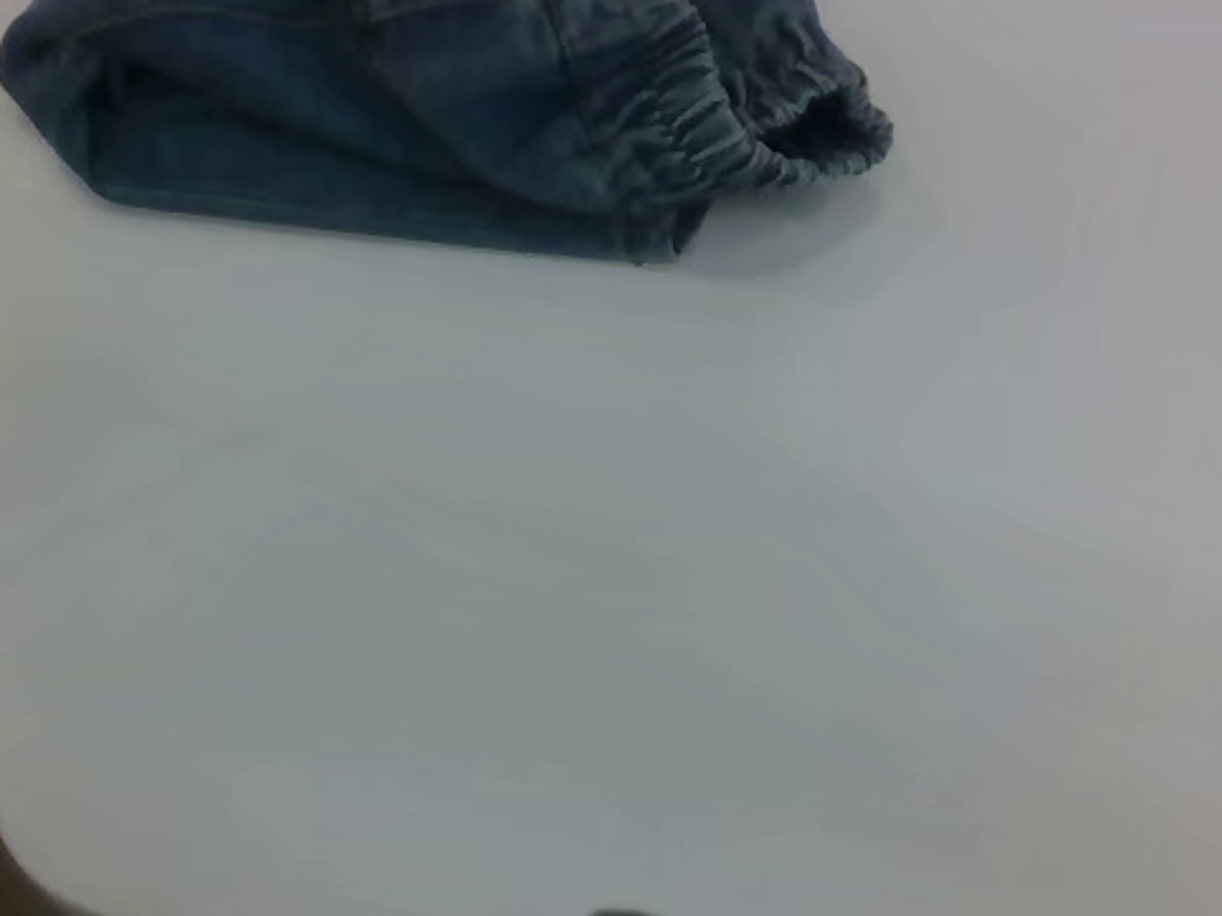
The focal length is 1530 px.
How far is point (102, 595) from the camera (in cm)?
46.0
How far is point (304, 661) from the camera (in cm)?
44.6
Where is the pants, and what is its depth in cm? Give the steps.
Location: (423, 110)
Edge pixels: (31, 123), (889, 123)
Apparent span = 889 − 31 = 858 px
Real span ≈ 28.9 cm
Depth = focal length × real span / apparent span = 1530 × 28.9 / 858 = 51.5 cm
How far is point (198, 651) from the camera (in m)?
0.450
